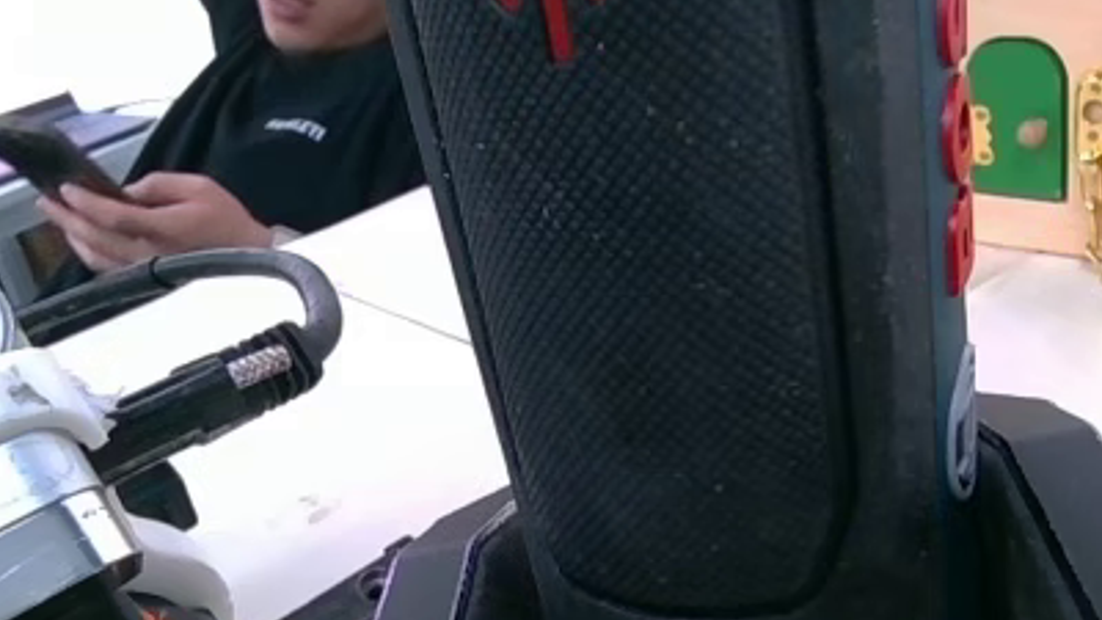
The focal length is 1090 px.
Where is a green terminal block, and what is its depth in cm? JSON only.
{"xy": [1015, 73], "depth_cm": 41.9}
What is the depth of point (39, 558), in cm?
12.6
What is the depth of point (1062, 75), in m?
0.406
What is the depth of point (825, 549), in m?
0.068
